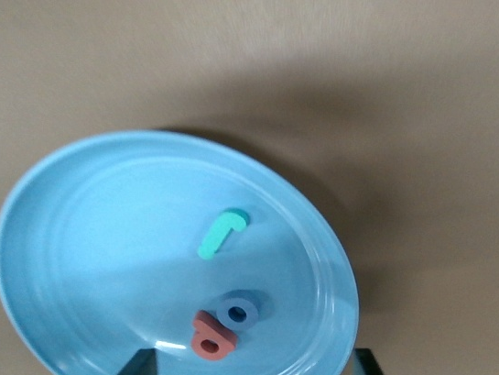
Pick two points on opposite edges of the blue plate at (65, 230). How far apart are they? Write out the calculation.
Physical span ~ 19.1 cm
Opposite edges: (6, 201), (347, 360)
Span in pixels = sqrt((347 - 6)**2 + (360 - 201)**2) = 376 px
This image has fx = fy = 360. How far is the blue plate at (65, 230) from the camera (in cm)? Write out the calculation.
Distance from the camera = focal length * physical span / span in pixels = 360 * 19.1 / 376 = 18.3 cm
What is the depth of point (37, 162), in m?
0.19
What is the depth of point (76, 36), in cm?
16.1
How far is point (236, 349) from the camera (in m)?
0.22
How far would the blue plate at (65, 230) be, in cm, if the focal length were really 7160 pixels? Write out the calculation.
Distance from the camera = focal length * physical span / span in pixels = 7160 * 19.1 / 376 = 363.7 cm
